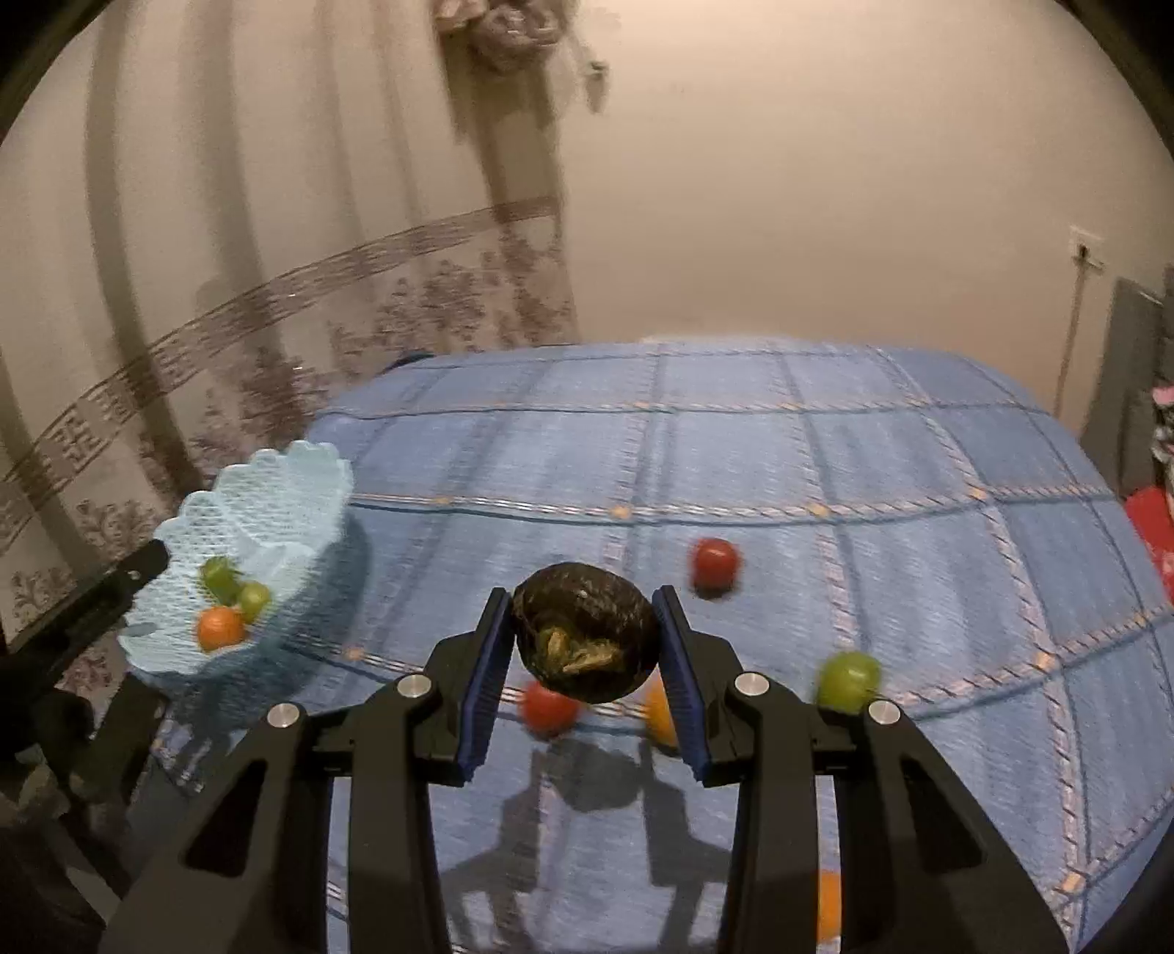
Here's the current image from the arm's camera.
<question>If the dark brown fruit at pixel (588, 630) were pushed straight toward the orange at pixel (221, 627), which way would it move from the camera's view, left or right?</question>
<answer>left</answer>
<question>Would pushing the orange at pixel (221, 627) to the right, as seen from the camera, move it toward the dark brown fruit at pixel (588, 630)?</question>
<answer>yes</answer>
<question>If a lamp at the camera lit two equally pale objects, which would get more light, the dark brown fruit at pixel (588, 630) or the orange at pixel (221, 627)?</question>
<answer>the dark brown fruit</answer>
